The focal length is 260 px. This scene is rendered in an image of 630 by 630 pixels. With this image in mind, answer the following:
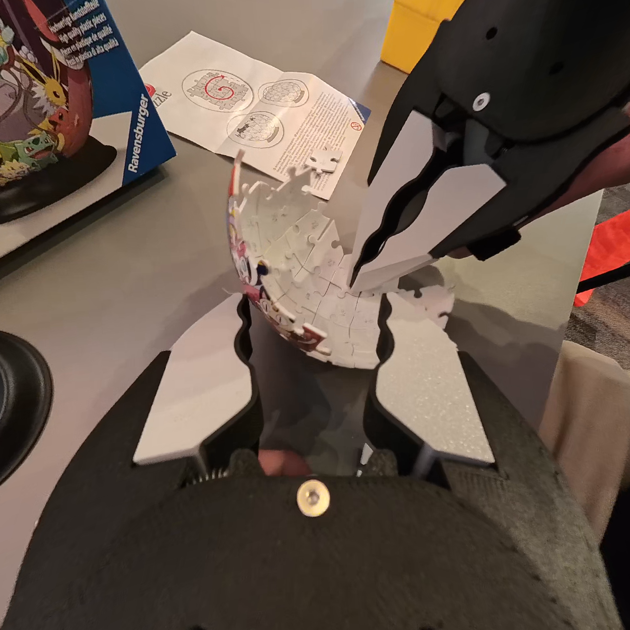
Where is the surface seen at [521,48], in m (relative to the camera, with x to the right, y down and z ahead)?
(0.075, -0.097, 0.096)

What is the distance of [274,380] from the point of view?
0.16 m

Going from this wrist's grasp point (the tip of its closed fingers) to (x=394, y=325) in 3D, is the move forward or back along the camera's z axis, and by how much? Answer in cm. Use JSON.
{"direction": "back", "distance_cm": 4.2}

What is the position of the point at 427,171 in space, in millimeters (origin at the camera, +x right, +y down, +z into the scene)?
(56, -72, 132)

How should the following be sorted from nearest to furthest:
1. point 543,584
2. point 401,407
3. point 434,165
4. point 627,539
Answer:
point 543,584
point 401,407
point 434,165
point 627,539

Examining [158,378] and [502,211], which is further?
[502,211]

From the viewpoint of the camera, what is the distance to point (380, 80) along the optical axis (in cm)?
31.5

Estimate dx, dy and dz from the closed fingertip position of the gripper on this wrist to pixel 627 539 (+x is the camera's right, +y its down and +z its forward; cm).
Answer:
(18.5, 14.4, 1.4)

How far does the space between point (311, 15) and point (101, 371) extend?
479 millimetres

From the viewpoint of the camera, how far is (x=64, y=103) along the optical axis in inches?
5.49

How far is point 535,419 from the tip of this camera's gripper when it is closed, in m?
0.18

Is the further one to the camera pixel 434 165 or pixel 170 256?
pixel 170 256

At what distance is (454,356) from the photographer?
0.282 ft

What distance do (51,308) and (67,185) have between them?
7.3 centimetres

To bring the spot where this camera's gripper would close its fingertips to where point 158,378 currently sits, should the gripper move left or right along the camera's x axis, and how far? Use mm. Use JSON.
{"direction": "left", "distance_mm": 47}

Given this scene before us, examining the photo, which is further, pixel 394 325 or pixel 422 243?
pixel 422 243

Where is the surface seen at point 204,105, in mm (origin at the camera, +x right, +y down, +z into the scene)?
(-101, -192, 242)

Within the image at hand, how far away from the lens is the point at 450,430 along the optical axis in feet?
0.21

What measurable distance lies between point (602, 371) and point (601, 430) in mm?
56

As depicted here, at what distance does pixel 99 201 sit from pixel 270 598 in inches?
9.42

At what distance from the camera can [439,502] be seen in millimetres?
48

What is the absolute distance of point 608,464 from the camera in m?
0.18

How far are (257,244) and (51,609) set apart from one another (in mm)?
134

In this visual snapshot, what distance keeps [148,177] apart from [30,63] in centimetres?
7.8

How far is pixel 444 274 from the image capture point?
8.65 inches

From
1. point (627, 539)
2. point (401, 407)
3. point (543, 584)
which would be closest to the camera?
point (543, 584)

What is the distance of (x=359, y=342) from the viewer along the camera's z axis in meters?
0.16
